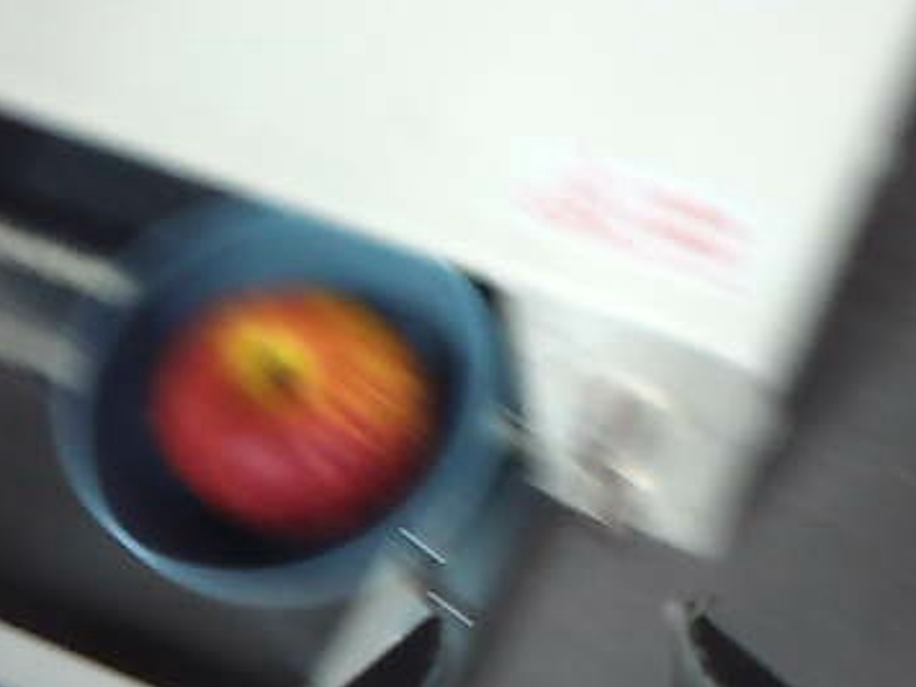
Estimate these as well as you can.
<question>Please report the distance between the lens and the apple near (x=289, y=397).</question>
<answer>Somewhere near 0.303 meters.</answer>
<question>Is the apple near (x=289, y=397)'s width under 0.04 meters?</question>
<answer>No</answer>
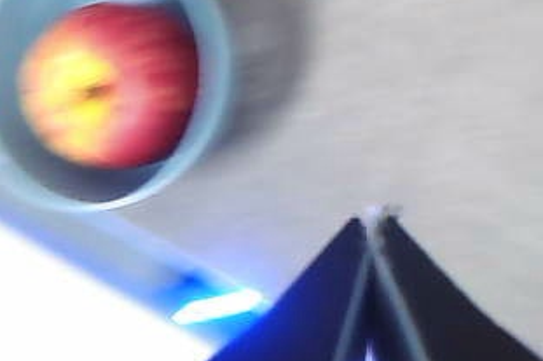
<question>Please report the distance between the lens and the apple near (x=107, y=79).</question>
<answer>Somewhere near 0.327 meters.</answer>
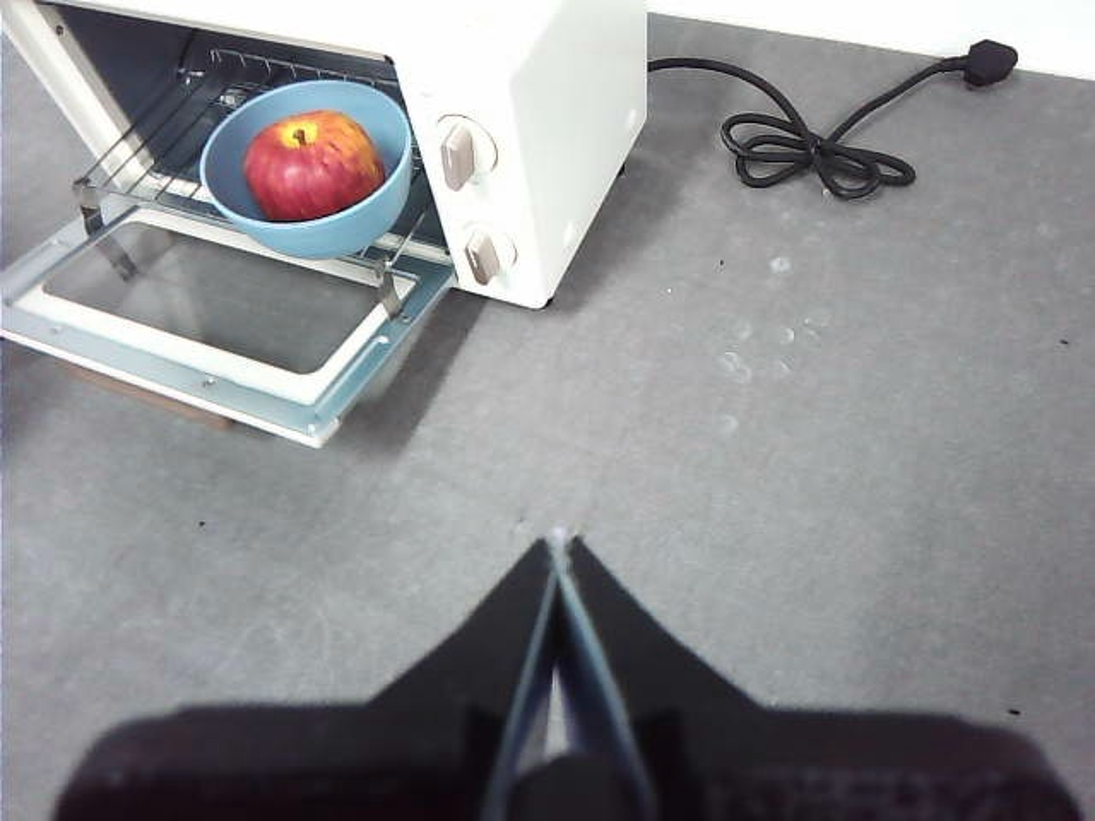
<question>Please report the distance between the lens and the apple near (x=313, y=163).</question>
<answer>Somewhere near 0.419 meters.</answer>
